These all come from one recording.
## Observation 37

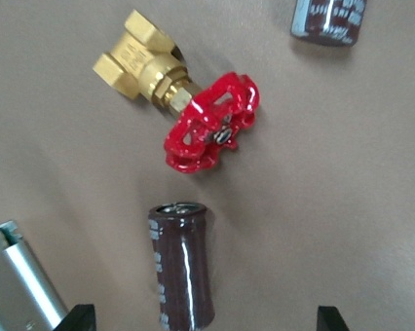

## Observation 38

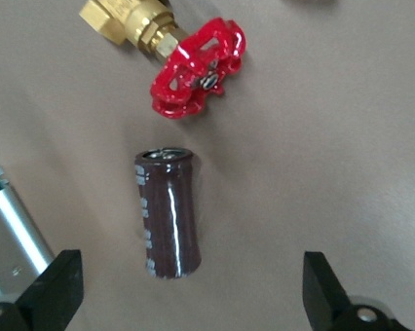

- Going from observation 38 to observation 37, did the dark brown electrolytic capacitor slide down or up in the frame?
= down
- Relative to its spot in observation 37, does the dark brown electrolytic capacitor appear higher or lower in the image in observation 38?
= higher
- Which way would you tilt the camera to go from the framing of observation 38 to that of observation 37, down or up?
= up
